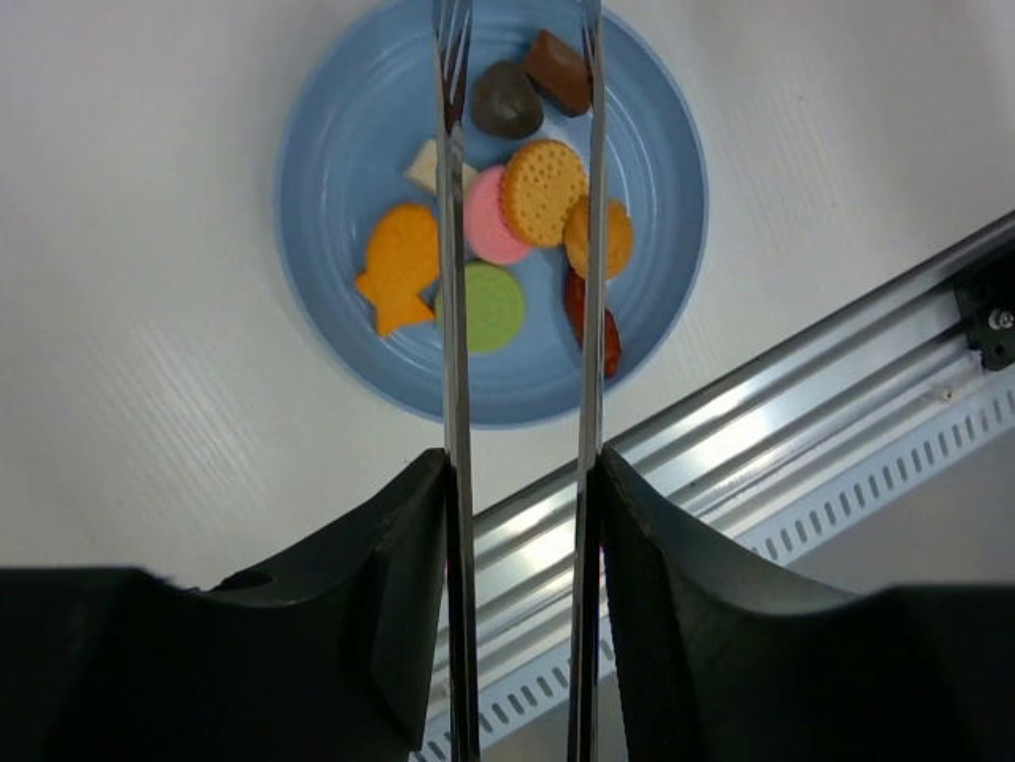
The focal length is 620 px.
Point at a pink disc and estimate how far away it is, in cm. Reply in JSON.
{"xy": [495, 245], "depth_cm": 28.7}
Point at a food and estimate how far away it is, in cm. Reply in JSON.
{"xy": [544, 181], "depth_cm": 28.1}
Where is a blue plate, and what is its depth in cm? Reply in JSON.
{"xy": [360, 123], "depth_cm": 27.4}
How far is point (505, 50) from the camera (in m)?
0.279
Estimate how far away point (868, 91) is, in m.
0.327
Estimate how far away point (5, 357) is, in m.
0.278
